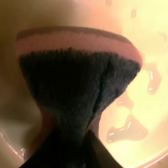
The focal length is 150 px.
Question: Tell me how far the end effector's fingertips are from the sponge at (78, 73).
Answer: 47 millimetres

